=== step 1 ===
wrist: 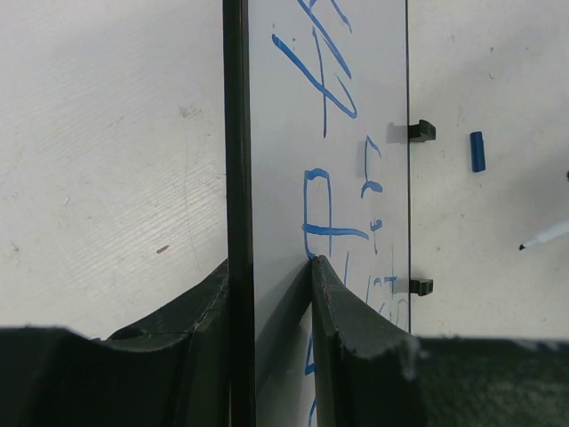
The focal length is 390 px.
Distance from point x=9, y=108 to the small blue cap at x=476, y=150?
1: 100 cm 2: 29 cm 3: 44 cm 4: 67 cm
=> 3
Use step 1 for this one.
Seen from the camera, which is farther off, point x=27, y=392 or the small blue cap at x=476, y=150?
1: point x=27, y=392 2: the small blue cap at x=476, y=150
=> 2
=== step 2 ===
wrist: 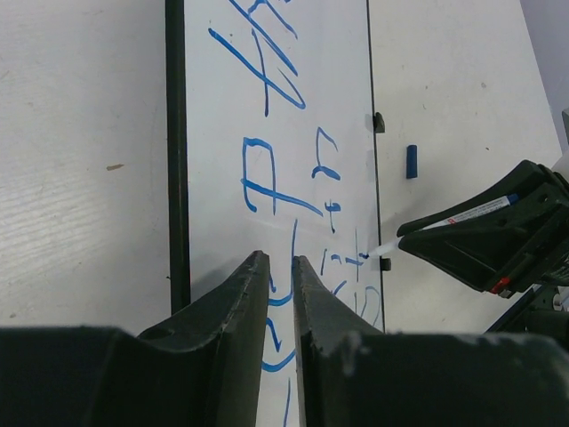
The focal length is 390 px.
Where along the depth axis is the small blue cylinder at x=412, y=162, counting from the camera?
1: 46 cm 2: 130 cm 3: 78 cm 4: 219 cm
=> 1
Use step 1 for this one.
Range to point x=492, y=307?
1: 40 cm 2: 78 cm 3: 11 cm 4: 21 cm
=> 1
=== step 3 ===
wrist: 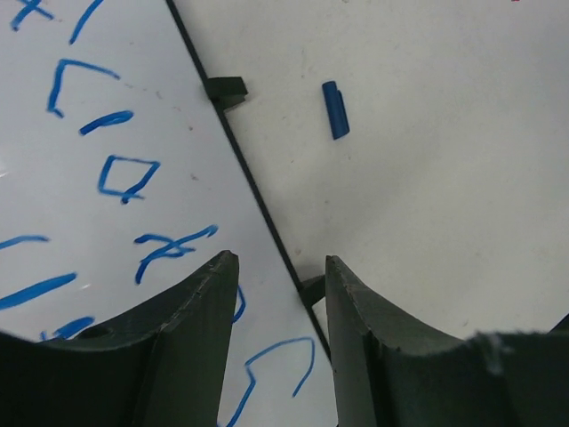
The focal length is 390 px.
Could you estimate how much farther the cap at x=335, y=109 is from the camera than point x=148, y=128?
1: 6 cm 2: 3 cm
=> 1
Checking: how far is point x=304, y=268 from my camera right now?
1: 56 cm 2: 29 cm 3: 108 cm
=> 2
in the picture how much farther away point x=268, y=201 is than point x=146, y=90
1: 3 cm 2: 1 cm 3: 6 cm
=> 3
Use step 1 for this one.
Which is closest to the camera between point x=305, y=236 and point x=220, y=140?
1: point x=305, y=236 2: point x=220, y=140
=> 1
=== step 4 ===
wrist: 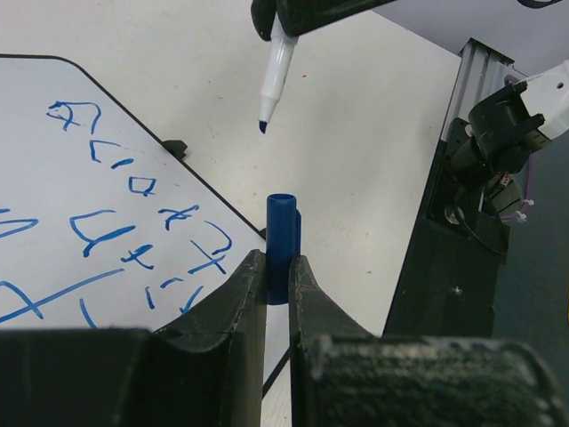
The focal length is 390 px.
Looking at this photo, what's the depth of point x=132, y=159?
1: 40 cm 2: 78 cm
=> 1
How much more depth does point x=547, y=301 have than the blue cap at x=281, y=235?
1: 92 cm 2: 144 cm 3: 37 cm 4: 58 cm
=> 3
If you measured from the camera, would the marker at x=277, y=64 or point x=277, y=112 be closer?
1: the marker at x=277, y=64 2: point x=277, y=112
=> 1
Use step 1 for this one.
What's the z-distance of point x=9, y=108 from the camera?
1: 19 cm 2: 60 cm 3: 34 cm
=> 3
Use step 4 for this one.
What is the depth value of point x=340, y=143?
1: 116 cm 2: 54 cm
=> 2
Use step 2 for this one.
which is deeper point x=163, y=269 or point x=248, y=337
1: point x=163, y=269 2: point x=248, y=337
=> 1
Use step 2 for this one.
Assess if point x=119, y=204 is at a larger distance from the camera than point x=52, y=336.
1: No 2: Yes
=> 2
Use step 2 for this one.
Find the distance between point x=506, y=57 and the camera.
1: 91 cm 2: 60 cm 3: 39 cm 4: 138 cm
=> 2
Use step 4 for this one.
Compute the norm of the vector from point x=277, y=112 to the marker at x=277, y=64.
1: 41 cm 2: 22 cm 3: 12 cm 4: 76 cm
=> 1
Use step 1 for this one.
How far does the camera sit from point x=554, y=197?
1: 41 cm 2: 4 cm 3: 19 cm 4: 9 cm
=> 1
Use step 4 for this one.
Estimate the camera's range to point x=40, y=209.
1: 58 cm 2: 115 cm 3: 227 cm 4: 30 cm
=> 4
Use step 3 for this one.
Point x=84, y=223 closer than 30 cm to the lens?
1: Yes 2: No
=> 1
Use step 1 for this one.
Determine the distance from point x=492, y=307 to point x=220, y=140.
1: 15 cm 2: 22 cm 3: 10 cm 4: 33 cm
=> 4
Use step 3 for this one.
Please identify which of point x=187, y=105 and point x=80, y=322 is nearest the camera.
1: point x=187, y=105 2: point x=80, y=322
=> 2
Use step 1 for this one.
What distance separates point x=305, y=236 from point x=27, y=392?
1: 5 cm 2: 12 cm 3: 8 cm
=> 2
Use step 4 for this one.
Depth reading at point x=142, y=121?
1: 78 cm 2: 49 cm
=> 2
